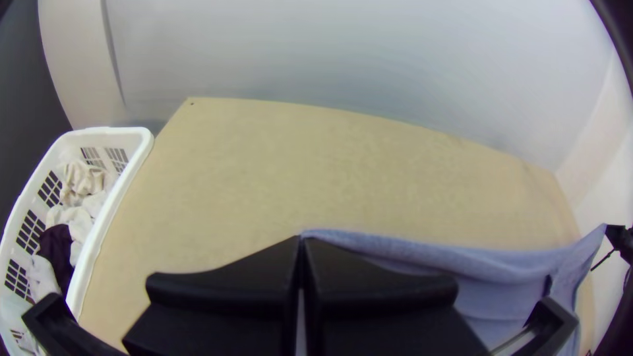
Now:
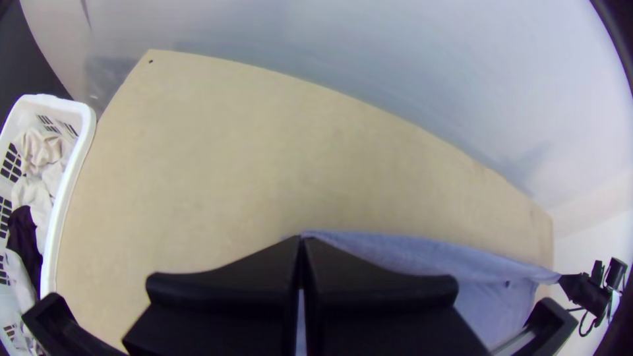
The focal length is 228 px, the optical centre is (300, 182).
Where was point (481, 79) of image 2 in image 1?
[429, 75]
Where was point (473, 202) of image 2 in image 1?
[455, 160]
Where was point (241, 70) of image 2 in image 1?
[259, 104]
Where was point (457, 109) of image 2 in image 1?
[423, 107]
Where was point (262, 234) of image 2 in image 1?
[292, 183]
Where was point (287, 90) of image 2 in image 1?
[292, 111]
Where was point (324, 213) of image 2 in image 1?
[334, 169]
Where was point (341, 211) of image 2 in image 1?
[345, 167]
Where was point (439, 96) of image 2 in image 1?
[405, 102]
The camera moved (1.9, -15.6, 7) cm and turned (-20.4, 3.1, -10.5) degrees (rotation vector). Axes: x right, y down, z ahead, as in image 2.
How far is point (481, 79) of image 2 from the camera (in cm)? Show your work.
In image 1: (429, 75)
Lens distortion: too large to triangulate
Estimated depth ≈ 28.7 cm
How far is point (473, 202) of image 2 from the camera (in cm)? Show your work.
In image 1: (455, 160)
Lens distortion: too large to triangulate
Estimated depth ≈ 30.1 cm
